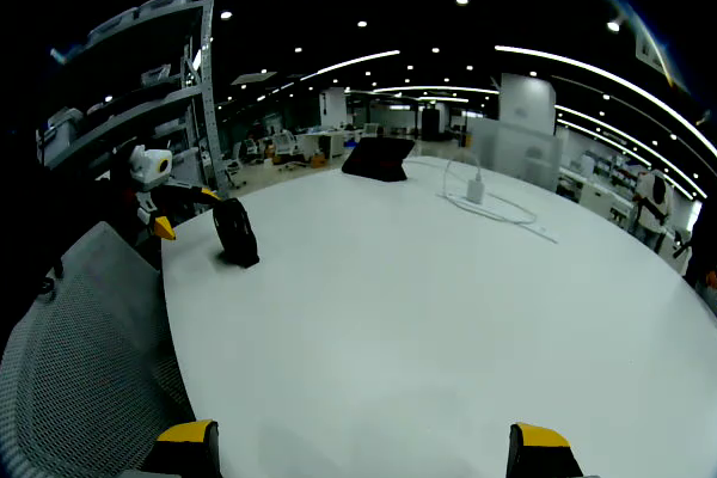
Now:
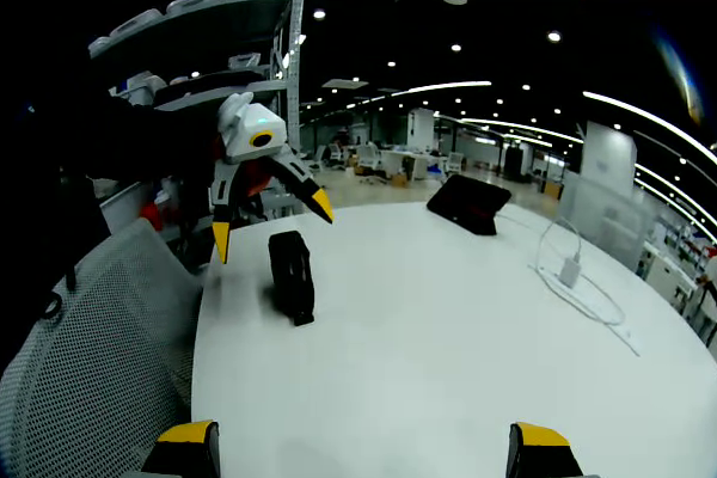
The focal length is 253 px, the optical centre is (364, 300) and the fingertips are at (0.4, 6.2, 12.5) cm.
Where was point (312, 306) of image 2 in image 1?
[256, 251]
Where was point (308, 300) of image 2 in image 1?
[252, 246]
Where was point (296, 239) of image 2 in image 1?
[235, 202]
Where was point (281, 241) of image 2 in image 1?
[223, 207]
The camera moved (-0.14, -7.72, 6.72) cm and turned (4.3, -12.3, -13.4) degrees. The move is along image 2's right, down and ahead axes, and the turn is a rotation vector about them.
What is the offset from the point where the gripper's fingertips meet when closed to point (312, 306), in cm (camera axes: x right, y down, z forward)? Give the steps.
In image 1: (256, 251)
Lens distortion: too large to triangulate
Estimated depth ≈ 29.4 cm
Right of the camera ≈ -6.2 cm
Down from the camera ≈ 0.7 cm
Offset = (right, down, depth) - fingertips = (-6.2, 0.7, 29.4) - (0.4, 6.2, 12.5) = (-6.6, -5.5, 16.9) cm
If I closed now, would that point be between the fingertips? no
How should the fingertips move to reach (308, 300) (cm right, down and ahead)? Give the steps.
In image 1: (252, 246)
Lens distortion: too large to triangulate
Estimated depth ≈ 29.2 cm
Right of the camera = (x - centre x) · depth / focal length = (308 - 364) · 29.2 / 253 = -6.5 cm
Down from the camera = (y - centre y) · depth / focal length = (300 - 300) · 29.2 / 253 = 0.0 cm
Offset = (right, down, depth) - fingertips = (-6.5, 0.0, 29.2) - (0.4, 6.2, 12.5) = (-6.9, -6.2, 16.7) cm
If I closed now, would that point be between the fingertips? no
